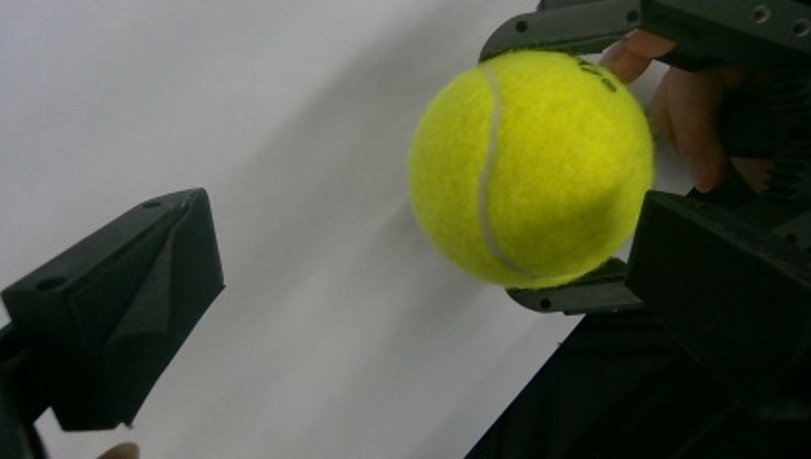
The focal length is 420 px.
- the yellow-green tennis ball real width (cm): 6
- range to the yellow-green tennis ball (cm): 9
